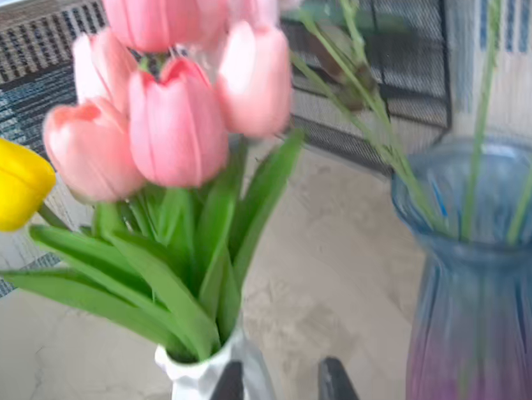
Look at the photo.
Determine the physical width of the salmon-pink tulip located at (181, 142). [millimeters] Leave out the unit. 34
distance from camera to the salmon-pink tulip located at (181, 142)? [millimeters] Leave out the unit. 157
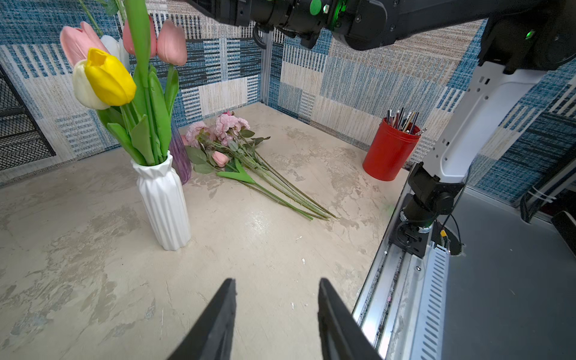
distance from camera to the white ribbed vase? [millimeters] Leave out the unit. 293
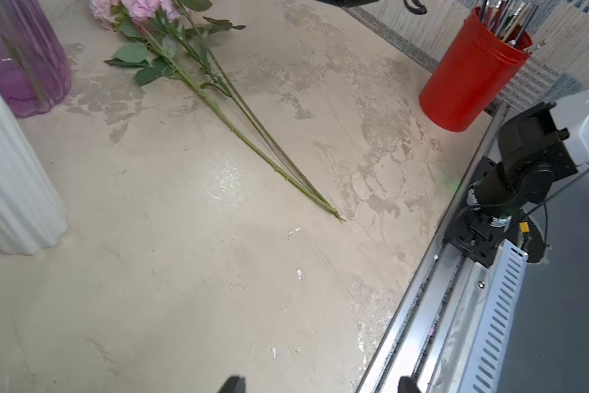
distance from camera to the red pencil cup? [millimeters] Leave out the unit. 495
